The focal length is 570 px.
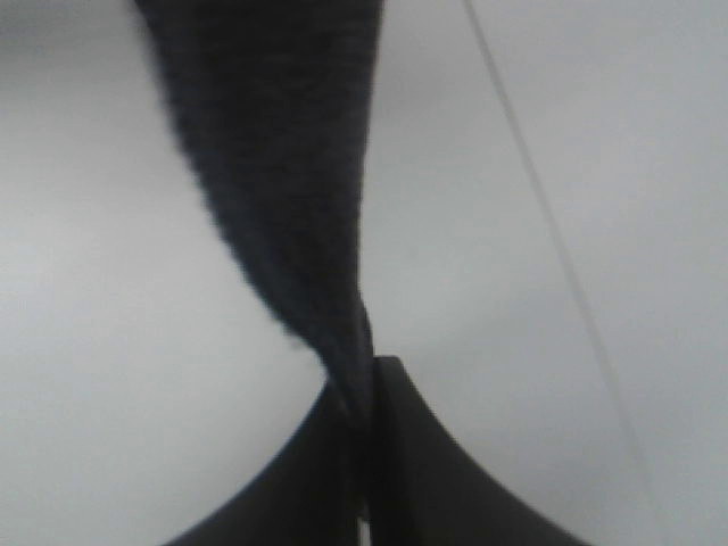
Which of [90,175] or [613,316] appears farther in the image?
[613,316]

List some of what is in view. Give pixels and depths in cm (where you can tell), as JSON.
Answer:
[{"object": "towel", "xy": [284, 170]}, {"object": "white table", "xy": [114, 286], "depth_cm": 37.4}]

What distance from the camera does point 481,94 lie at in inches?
18.56

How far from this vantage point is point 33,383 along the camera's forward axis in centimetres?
35.5

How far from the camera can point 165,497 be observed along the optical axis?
373 millimetres

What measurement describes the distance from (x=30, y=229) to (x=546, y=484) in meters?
0.420

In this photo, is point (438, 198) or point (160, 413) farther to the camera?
point (438, 198)

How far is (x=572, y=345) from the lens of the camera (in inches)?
18.78

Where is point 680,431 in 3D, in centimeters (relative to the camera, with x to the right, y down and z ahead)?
(27.7, 15.6, 50.3)

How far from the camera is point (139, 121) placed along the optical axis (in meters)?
0.388

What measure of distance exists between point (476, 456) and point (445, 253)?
15.9 centimetres

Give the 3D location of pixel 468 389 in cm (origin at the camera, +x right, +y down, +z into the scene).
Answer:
(8.1, 10.6, 44.6)

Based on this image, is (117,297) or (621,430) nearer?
(117,297)

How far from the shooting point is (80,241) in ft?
1.214

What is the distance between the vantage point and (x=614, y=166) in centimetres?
50.2

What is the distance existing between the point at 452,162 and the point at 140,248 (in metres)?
0.243

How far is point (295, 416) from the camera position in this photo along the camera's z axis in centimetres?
40.3

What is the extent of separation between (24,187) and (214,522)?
0.365m
